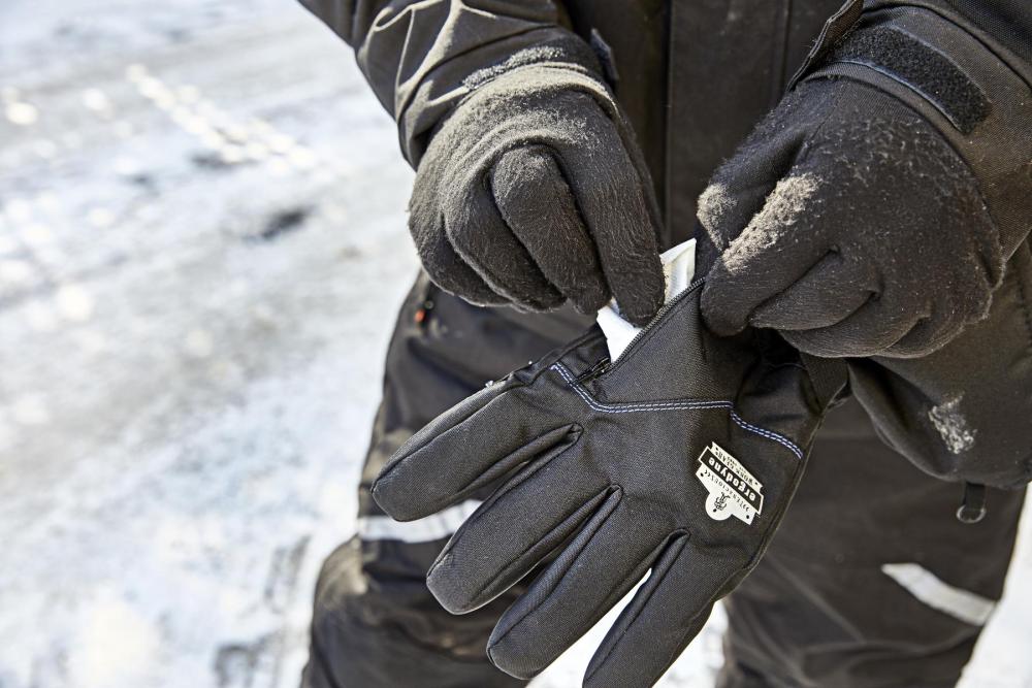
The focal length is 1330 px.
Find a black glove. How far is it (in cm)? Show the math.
Location: (539, 198)
Endpoints: (454, 111), (652, 314)
Size in the image = √((652 − 454)² + (314 − 111)²) = 284 px
True size ≈ 12.2 cm
Distance = focal length × true size ÷ size in the image = 1330 × 12.2 ÷ 284 = 57.1 cm
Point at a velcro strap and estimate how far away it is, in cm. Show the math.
Location: (918, 71)
Endpoints: (852, 34), (987, 112)
Size in the image = √((987 − 852)² + (112 − 34)²) = 156 px
True size ≈ 6.3 cm
Distance = focal length × true size ÷ size in the image = 1330 × 6.3 ÷ 156 = 53.7 cm
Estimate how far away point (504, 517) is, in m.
0.59
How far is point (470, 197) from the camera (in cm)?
56.7
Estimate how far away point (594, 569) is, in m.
0.58
